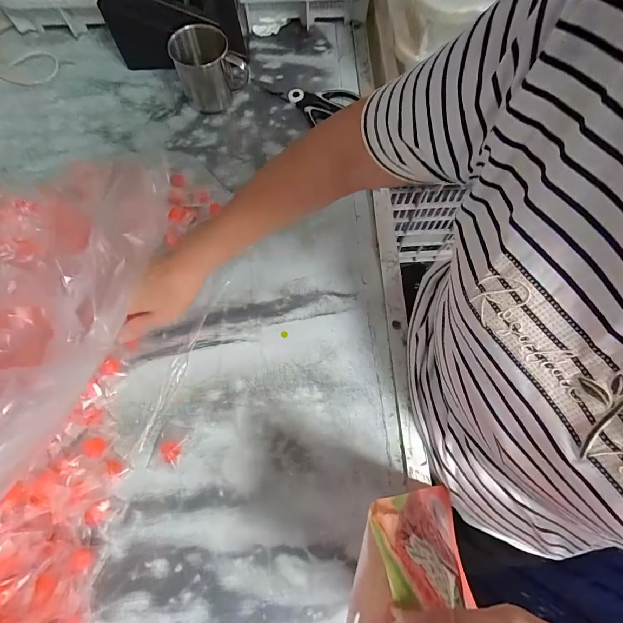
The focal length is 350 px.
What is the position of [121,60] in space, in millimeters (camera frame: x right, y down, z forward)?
(-316, -419, 583)

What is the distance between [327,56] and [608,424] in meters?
0.655

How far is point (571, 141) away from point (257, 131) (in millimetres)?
449

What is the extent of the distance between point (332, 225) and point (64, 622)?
0.498 metres

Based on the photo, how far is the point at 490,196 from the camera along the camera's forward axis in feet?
0.812

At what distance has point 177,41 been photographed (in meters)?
0.496

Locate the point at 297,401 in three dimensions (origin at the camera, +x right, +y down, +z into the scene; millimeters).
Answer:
(-16, 103, 400)

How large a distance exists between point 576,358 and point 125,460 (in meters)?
0.423

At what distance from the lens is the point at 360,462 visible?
1.246ft

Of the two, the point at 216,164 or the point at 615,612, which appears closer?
the point at 216,164

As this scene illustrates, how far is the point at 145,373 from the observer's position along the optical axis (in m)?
0.414

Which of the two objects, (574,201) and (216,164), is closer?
(574,201)

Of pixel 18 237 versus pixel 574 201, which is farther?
pixel 18 237

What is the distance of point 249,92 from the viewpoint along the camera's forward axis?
1.841ft

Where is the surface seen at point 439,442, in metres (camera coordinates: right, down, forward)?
(0.131, 0.134, 0.357)

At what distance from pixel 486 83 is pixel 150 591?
0.510 meters

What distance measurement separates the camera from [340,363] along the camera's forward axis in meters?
0.416

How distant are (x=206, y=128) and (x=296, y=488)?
1.709 ft

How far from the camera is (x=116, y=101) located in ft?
1.836

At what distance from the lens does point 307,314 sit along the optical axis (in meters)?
0.436

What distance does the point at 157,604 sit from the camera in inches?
13.23

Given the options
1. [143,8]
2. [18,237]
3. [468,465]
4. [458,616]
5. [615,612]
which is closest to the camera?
[458,616]

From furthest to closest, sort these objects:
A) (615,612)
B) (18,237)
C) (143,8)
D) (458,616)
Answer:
(615,612) → (143,8) → (18,237) → (458,616)
